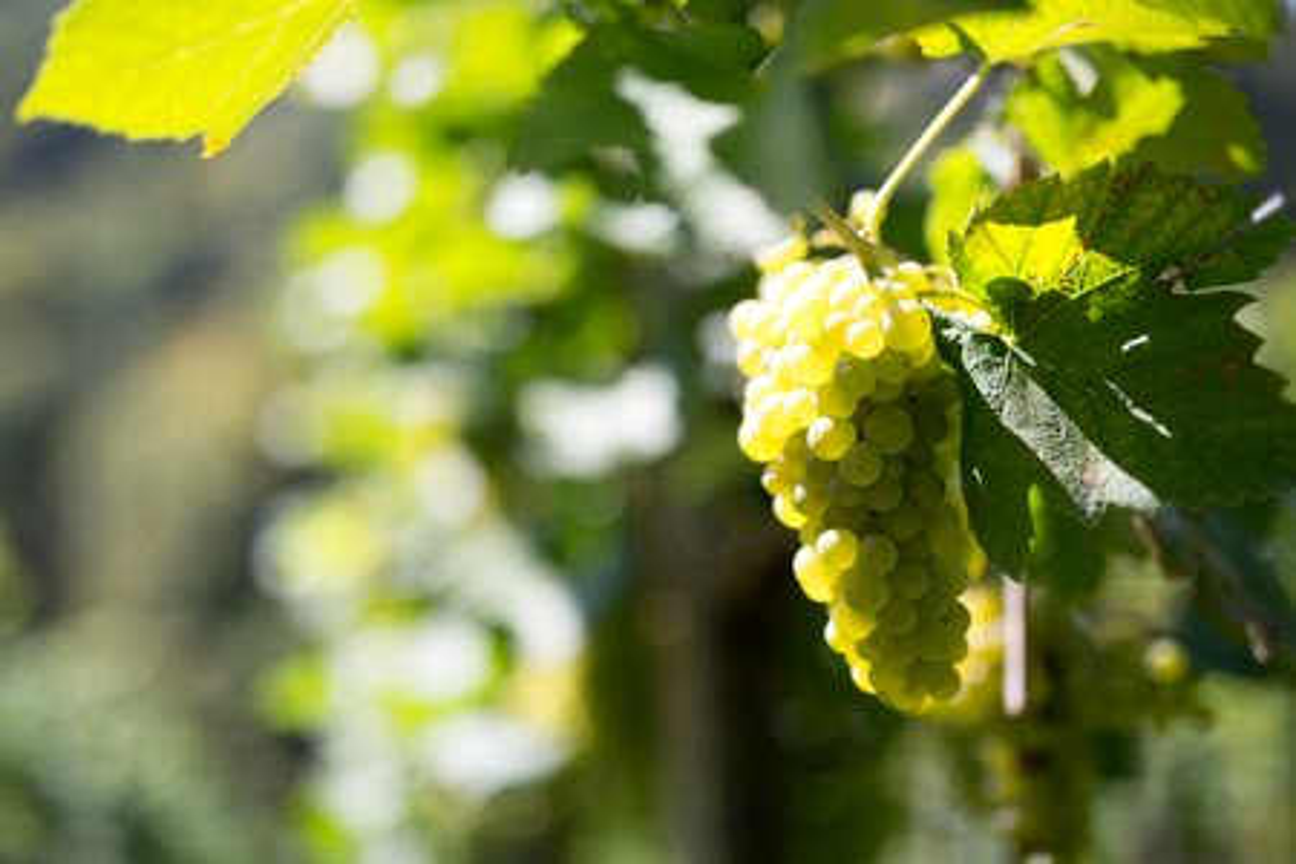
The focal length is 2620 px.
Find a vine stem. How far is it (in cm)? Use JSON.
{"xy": [923, 148], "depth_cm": 81.8}
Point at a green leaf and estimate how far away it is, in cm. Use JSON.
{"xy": [1136, 116], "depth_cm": 92.3}
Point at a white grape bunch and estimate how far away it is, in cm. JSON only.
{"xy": [862, 462], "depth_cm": 81.9}
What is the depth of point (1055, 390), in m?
0.81
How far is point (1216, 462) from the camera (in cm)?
79.2
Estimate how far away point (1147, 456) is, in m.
0.79
